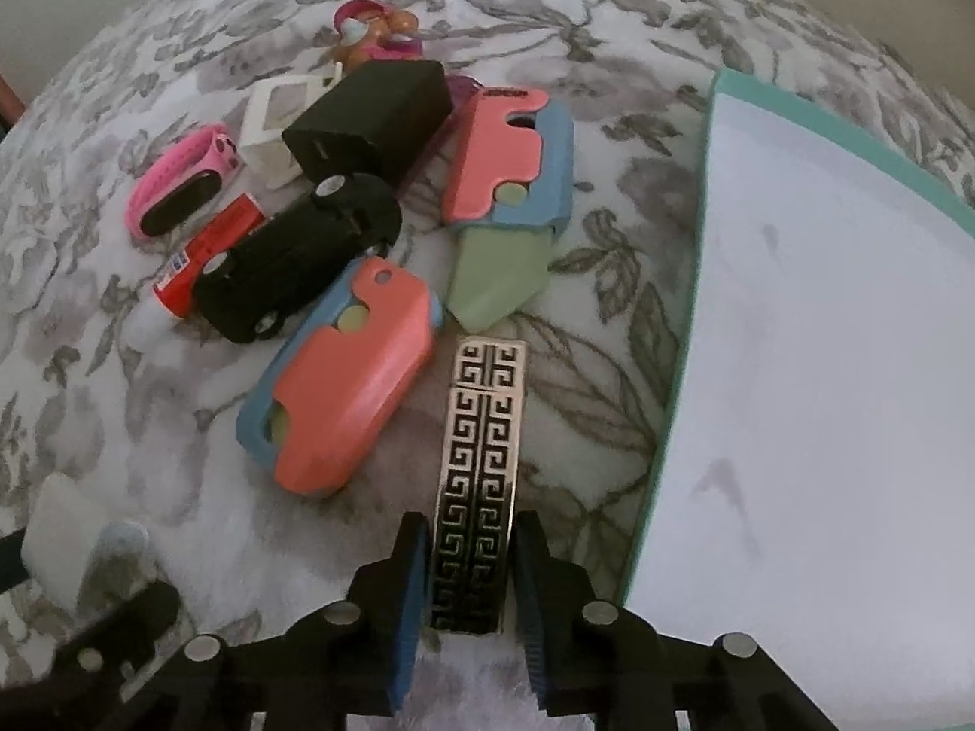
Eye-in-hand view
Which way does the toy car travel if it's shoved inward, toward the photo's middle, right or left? Right.
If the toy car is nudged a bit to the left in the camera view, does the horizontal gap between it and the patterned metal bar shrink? No.
